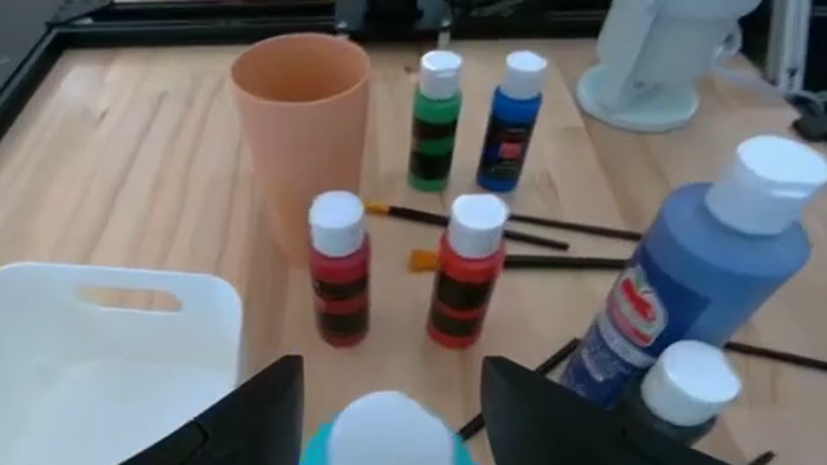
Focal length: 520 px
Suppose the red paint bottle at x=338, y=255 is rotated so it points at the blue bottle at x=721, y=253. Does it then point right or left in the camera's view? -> right
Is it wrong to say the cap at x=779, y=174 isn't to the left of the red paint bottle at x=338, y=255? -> no
